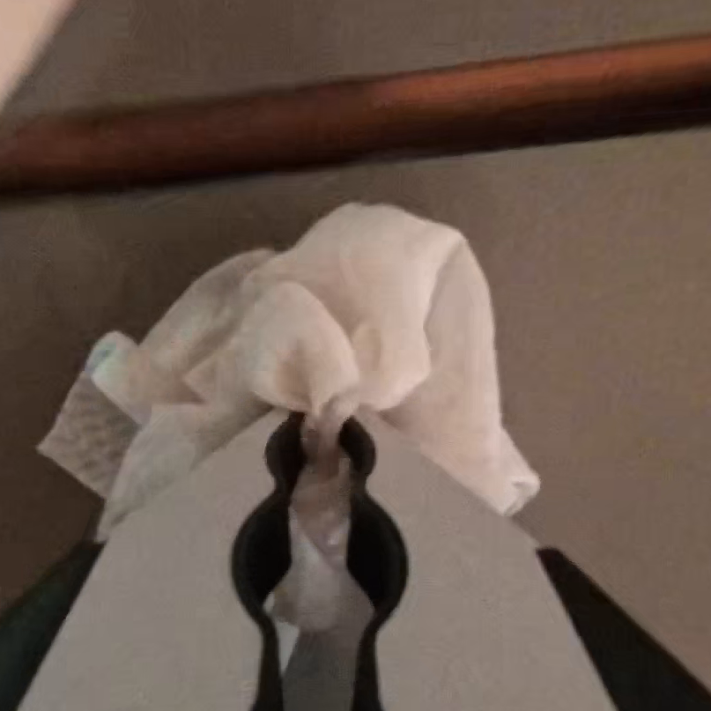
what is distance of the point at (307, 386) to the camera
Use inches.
Roughly 5.1 in.
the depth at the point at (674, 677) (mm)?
The camera is 73 mm from the point at (674, 677).
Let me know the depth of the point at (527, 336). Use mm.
About 161 mm.
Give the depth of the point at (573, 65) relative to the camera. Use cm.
Maybe 17.7 cm.
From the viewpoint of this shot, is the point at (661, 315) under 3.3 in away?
No
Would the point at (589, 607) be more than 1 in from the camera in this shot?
Yes
